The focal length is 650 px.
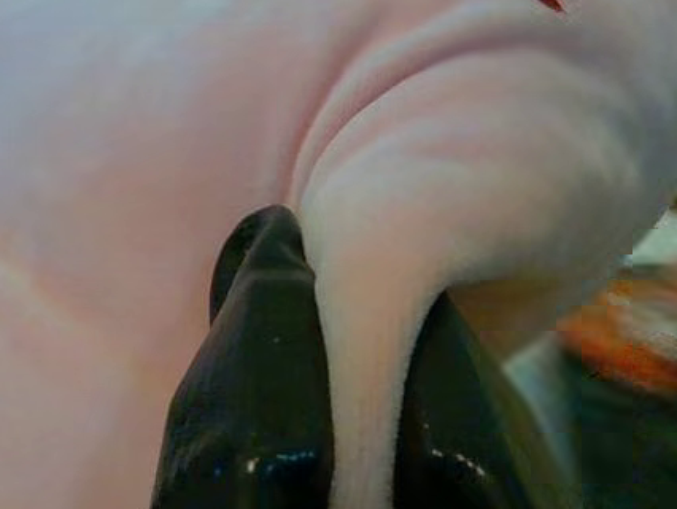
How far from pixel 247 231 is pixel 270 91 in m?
0.037

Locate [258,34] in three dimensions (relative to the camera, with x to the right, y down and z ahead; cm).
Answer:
(-1.6, -4.4, 12.5)

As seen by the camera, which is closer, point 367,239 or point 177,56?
point 367,239

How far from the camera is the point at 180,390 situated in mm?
65

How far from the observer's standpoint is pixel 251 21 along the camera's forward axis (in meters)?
0.126

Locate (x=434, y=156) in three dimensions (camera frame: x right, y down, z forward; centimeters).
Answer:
(1.3, -1.4, 9.1)

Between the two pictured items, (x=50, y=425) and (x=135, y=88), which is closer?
(x=50, y=425)

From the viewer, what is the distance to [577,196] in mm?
109

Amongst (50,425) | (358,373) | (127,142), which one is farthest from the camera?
(127,142)

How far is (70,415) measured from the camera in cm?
9.5

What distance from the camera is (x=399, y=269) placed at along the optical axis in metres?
0.069

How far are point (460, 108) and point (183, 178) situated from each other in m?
0.050

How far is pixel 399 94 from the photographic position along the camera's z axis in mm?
110

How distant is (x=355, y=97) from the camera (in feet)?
0.376

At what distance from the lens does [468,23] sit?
12.3 cm

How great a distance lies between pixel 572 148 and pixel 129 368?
0.083 meters

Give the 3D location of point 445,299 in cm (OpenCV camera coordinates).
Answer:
(1.1, 0.5, 7.1)

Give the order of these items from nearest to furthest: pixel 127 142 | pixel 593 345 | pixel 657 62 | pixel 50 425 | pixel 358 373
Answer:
1. pixel 358 373
2. pixel 50 425
3. pixel 127 142
4. pixel 657 62
5. pixel 593 345

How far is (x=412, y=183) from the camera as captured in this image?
83mm

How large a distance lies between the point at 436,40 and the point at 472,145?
0.109 feet

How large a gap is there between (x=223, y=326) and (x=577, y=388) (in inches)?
14.98

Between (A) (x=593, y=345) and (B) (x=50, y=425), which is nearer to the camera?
(B) (x=50, y=425)

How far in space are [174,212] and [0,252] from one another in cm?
3.3
